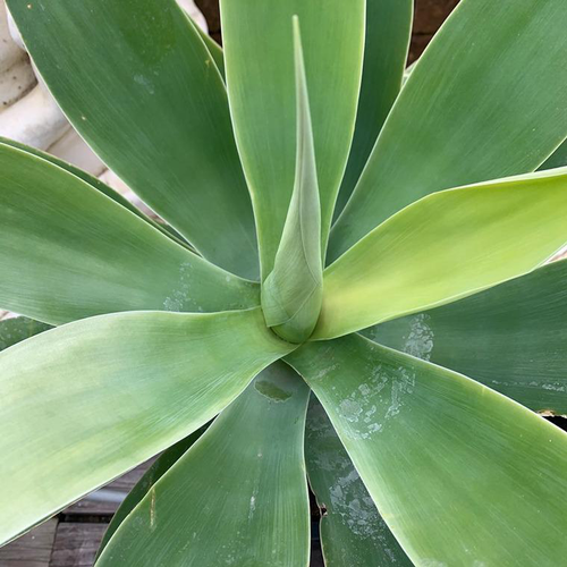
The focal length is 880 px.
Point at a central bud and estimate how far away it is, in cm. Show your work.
Position in the image: (298, 235)
Opposite edges: (292, 341), (296, 17)
Apparent size = √((296 − 292)² + (341 − 17)²) = 324 px
True size ≈ 25.0 cm
Distance from the camera = focal length × true size ÷ apparent size = 880 × 25.0 ÷ 324 = 67.9 cm
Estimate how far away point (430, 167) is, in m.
0.783
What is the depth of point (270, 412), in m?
0.792
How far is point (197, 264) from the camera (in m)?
0.780
